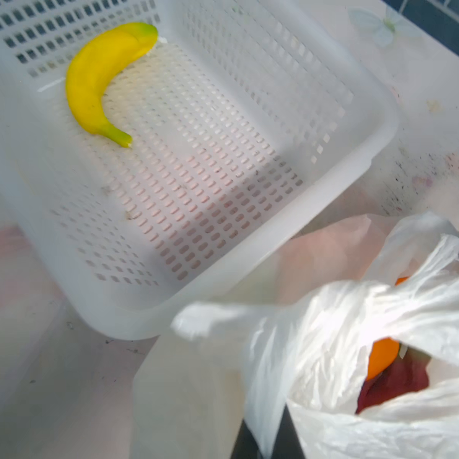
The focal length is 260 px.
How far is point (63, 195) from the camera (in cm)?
19.7
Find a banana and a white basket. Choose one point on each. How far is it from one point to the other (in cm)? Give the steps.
Banana: pixel (125, 43), depth ≈ 29.3 cm
White basket: pixel (257, 118), depth ≈ 30.9 cm
Difference in the image plane ≈ 16.6 cm
Depth difference = 30.9 - 29.3 = 1.6 cm
Total distance = √(difference in the image plane² + depth difference²) = √(16.6² + 1.6²) = 16.7 cm
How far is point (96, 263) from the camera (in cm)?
16.6
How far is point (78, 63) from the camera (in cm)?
26.6
